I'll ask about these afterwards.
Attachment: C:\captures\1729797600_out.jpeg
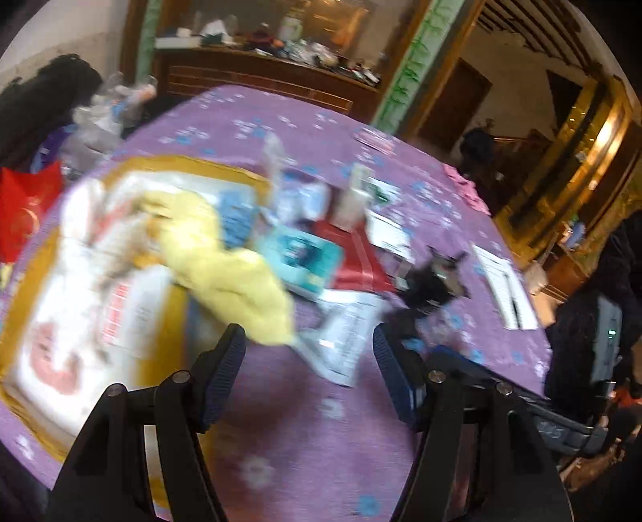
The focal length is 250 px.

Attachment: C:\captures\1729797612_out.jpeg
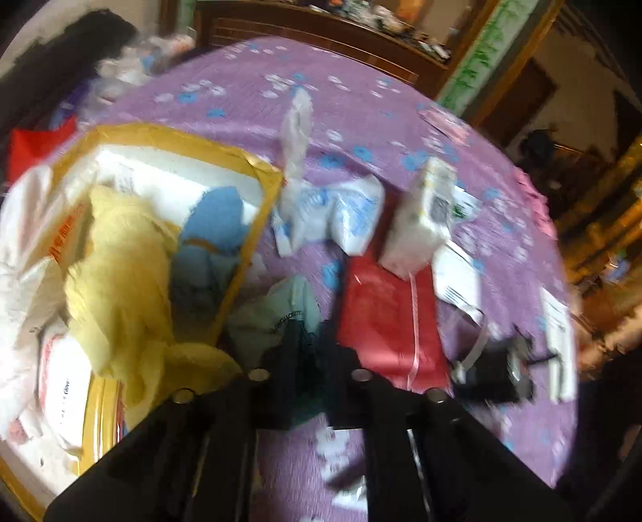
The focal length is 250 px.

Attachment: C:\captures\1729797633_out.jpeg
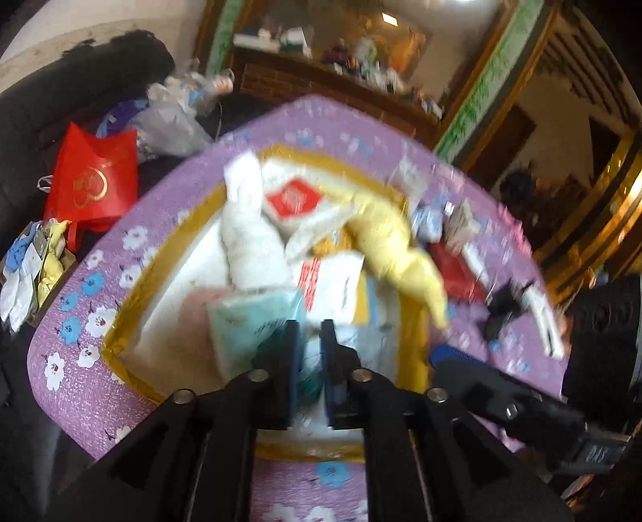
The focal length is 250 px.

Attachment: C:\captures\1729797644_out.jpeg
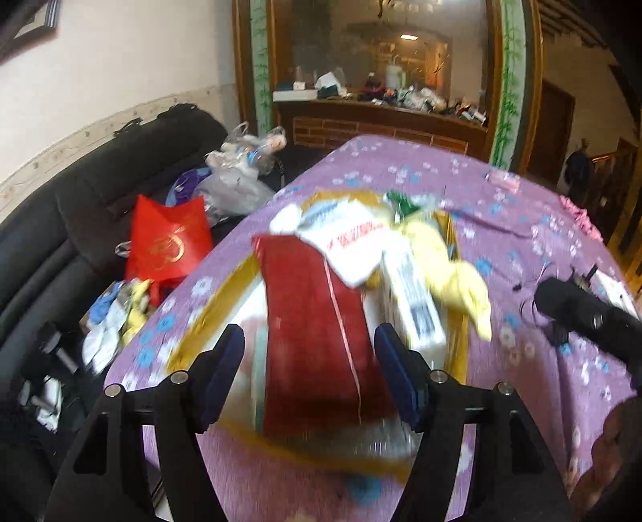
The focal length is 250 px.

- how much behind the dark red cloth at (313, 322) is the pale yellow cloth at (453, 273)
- Something like 3.8 cm.
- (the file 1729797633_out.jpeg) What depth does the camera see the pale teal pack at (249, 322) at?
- Depth: 11.9 cm.
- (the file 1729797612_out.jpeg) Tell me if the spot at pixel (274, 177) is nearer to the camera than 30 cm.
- yes
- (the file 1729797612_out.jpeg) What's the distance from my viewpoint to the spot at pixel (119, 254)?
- Roughly 6.7 cm from the viewpoint.
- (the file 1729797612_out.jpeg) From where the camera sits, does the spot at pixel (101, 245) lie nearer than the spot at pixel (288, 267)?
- yes
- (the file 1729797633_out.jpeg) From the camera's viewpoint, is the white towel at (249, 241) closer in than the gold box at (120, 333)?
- no
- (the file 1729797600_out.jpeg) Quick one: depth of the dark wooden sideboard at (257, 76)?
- Depth: 86.6 cm.
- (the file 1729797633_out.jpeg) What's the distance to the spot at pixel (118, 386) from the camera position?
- Depth: 9.9 cm.
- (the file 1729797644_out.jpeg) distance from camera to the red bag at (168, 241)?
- It's roughly 58.4 cm from the lens.
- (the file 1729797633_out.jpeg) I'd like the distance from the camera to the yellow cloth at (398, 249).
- It's roughly 18.5 cm from the lens.
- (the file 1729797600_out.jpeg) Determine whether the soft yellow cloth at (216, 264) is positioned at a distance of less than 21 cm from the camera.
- yes
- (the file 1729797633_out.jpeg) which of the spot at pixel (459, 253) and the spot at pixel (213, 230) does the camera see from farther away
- The spot at pixel (459, 253) is more distant.
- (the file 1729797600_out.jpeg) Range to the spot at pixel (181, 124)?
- Estimated at 33.9 cm.
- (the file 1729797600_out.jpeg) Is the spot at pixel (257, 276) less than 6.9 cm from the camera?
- no
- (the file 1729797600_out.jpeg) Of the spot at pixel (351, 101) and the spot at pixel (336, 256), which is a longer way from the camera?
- The spot at pixel (351, 101).
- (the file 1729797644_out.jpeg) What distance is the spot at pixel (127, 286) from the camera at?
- The depth is 56.5 cm.
